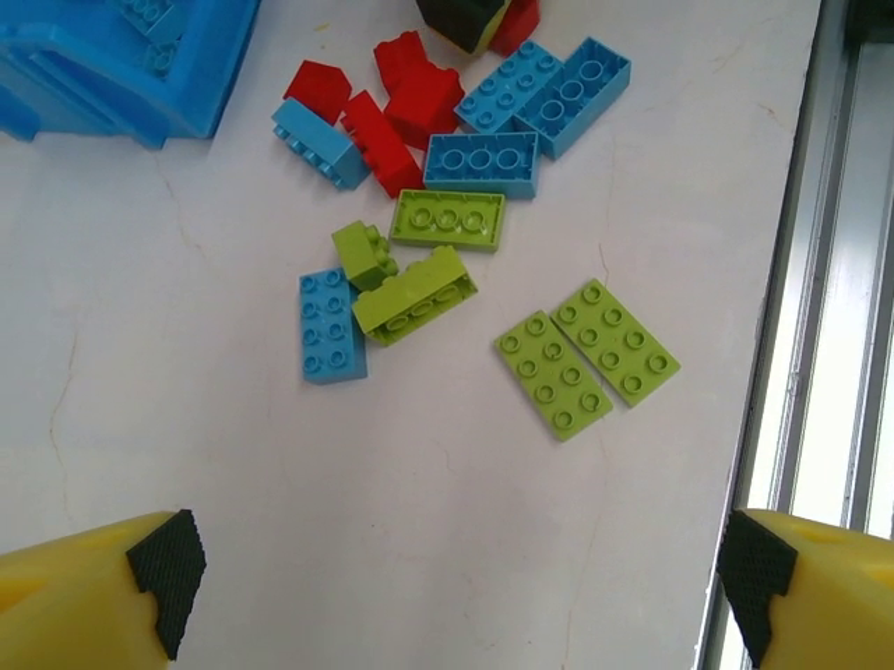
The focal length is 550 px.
If the image were rotated by four quarter turns, would the lime green bar near (612, 341) sit on the right or left?
right
Someone sees this photo reflected in a mirror. Which half, left or right, should they look at to find the lime green bar near (612, 341)?
left
If a banner gradually covered the image from the bottom up, which of the lime green bar near (612, 341) or the small blue brick near (309, 136) would be hidden first?
the lime green bar
